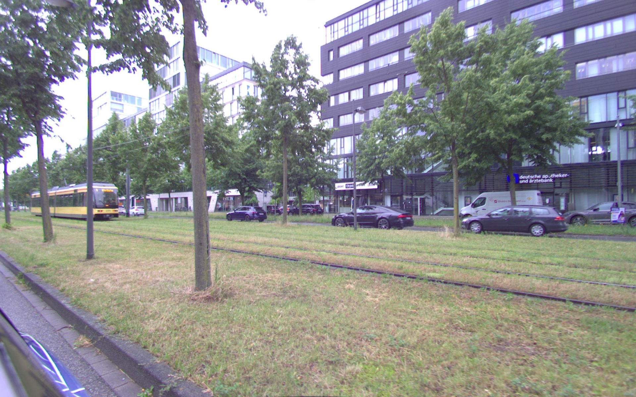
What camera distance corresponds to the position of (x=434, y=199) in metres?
40.6

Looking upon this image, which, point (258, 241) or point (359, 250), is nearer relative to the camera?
point (359, 250)

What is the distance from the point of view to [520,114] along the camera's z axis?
470 inches

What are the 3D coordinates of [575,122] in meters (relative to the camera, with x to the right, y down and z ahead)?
(14.71, -4.09, 18.52)

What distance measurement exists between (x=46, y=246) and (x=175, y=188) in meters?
46.4

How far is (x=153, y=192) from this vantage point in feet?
175

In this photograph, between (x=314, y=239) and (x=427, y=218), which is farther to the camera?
(x=427, y=218)

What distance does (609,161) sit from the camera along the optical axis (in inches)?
1131

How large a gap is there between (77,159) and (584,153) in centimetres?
5889

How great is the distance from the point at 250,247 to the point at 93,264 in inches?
172

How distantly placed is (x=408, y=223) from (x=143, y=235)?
12.9 metres

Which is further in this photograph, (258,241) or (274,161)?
(274,161)

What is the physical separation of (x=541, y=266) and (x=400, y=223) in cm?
1018

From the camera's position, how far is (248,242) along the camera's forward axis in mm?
12140

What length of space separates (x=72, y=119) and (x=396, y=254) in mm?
12237

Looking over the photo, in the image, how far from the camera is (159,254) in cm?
943

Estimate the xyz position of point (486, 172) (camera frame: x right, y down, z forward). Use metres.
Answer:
(11.69, -1.60, 22.30)

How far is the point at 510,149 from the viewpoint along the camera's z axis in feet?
72.1

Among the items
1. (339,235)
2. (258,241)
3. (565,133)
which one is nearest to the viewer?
(258,241)

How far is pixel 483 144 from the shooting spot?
23.0 m

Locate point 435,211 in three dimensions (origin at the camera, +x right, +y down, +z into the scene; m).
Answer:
(15.48, 1.72, 41.94)

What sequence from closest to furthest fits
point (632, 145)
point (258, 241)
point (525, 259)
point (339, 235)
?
point (525, 259) < point (258, 241) < point (339, 235) < point (632, 145)

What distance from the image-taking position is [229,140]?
25.8 meters
